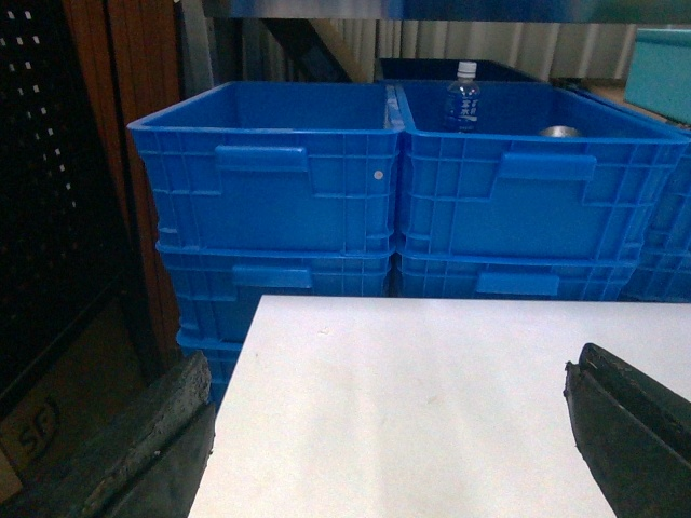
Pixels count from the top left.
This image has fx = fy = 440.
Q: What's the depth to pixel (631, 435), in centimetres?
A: 8.2 centimetres
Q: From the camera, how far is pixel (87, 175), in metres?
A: 0.867 metres
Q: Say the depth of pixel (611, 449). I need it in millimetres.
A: 88 millimetres
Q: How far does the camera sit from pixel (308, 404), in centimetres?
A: 41.4 centimetres
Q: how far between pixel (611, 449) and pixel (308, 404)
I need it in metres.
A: 0.352 metres
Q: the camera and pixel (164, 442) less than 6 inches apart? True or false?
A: True
